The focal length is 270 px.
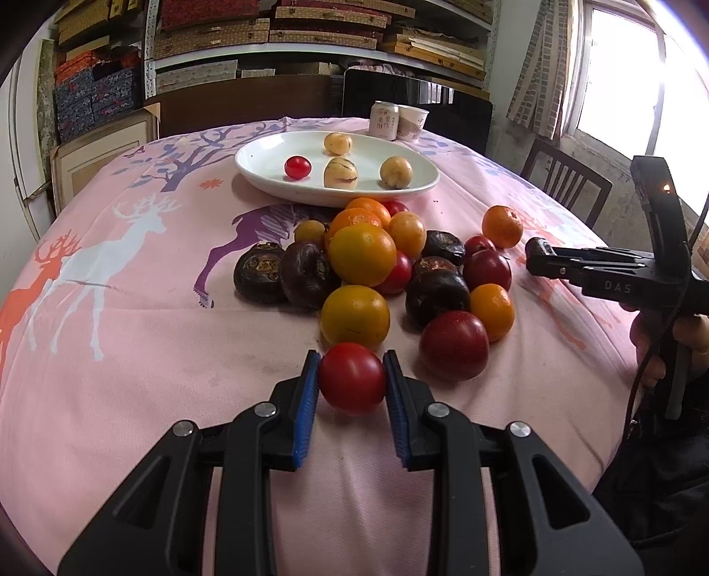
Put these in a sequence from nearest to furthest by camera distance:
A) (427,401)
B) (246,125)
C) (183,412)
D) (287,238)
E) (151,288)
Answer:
(427,401) → (183,412) → (151,288) → (287,238) → (246,125)

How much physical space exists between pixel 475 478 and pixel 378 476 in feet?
0.217

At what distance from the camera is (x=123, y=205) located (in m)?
0.245

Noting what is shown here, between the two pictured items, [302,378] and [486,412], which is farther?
[486,412]

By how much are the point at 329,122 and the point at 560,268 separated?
2.197ft

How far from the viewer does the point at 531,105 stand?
1.011 m

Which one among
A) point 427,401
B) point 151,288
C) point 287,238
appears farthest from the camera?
point 287,238

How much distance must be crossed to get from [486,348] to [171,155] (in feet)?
1.909

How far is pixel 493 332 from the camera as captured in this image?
148 mm

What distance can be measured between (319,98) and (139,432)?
1.391 m

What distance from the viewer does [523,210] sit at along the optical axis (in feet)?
1.151

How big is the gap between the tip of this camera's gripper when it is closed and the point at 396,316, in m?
0.055

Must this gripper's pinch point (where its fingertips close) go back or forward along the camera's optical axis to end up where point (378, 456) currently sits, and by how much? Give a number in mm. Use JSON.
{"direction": "back", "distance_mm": 23}

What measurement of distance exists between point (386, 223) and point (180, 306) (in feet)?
0.520

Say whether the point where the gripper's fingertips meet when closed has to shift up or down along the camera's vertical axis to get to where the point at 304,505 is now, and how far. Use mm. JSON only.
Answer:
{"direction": "down", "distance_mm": 53}

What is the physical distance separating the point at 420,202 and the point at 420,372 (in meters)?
0.222

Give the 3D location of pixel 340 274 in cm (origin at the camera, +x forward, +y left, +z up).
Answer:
(14.8, 0.5, 1.0)

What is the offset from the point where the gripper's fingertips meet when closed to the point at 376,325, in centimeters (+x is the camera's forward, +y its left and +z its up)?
(0.4, -1.3, 1.8)

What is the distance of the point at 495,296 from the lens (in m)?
0.152

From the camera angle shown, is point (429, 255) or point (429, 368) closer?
point (429, 368)

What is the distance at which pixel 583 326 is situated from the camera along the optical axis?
6.80 inches

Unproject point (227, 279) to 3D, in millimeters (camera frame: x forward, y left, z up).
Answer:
(182, 89, 9)

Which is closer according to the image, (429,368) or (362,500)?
(362,500)

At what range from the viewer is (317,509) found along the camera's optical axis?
85 millimetres

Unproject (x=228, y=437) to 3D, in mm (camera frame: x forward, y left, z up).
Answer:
(62, 33, -40)

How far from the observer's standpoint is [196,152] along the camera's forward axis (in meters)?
0.398

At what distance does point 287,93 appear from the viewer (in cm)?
99.7
